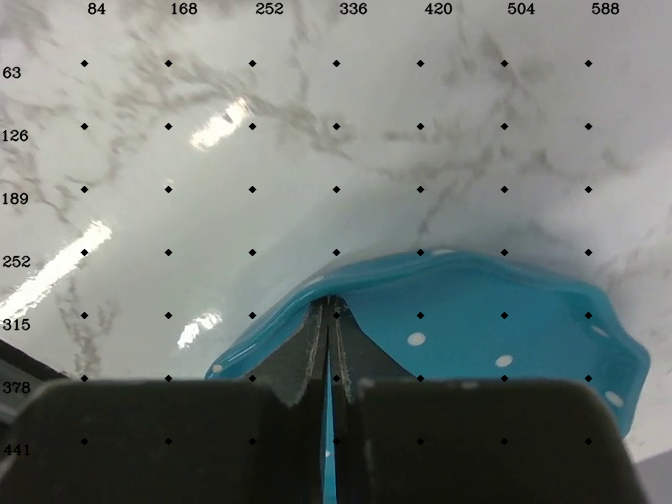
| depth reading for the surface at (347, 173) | 14 cm |
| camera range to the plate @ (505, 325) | 18 cm |
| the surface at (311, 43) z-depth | 12 cm |
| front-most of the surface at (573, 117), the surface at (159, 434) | the surface at (159, 434) |
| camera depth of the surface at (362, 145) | 13 cm |
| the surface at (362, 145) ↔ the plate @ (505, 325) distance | 10 cm |
